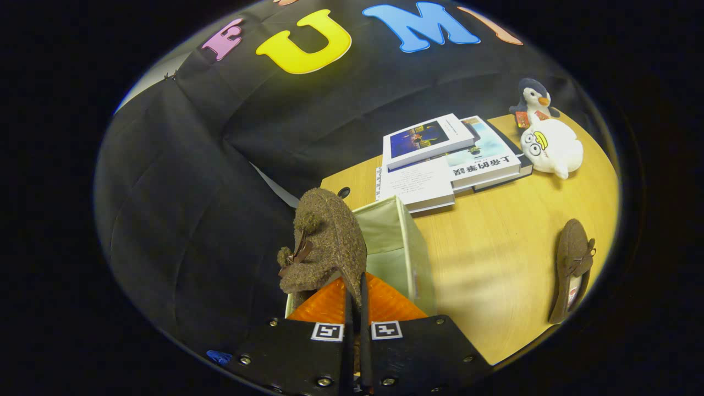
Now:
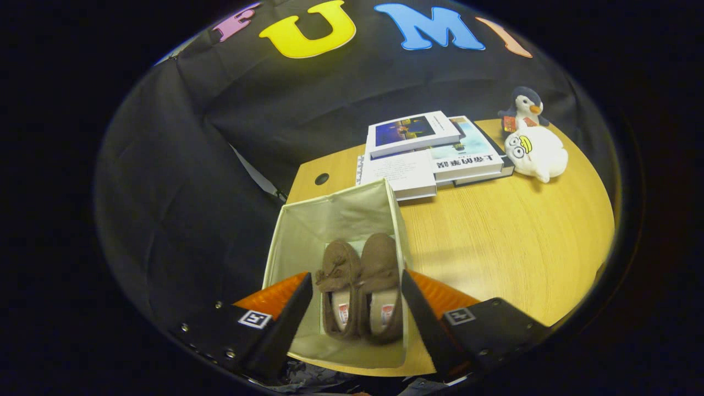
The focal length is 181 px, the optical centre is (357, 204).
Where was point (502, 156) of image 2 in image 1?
[519, 155]
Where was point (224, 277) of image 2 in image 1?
[254, 290]
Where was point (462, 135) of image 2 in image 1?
[476, 138]
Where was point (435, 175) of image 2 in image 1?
[453, 183]
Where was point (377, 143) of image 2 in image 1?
[393, 154]
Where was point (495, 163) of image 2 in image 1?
[512, 164]
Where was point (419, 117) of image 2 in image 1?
[431, 122]
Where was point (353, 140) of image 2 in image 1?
[370, 152]
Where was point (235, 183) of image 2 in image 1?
[260, 200]
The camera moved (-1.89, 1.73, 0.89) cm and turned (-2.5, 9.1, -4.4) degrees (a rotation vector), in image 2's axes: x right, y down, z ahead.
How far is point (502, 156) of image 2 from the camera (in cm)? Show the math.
Match in image 1: (519, 155)
Lens distortion: too large to triangulate
Estimated depth ≈ 32.5 cm
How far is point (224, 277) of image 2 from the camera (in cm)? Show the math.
Match in image 1: (254, 290)
Lens distortion: too large to triangulate
Estimated depth ≈ 52.2 cm
